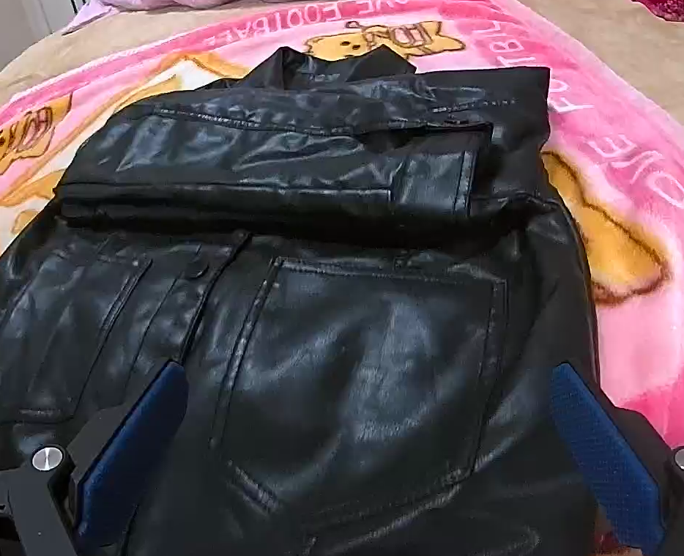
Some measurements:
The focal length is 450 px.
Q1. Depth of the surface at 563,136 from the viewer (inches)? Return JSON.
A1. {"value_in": 13.1}

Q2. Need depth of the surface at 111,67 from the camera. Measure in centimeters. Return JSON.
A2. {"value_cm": 67.9}

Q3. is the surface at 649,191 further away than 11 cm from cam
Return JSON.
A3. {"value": true}

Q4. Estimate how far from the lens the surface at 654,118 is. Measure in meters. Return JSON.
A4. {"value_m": 0.335}

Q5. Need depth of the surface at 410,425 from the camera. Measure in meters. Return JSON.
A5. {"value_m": 0.186}

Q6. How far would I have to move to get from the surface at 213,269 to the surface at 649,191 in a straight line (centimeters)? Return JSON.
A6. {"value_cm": 29.5}

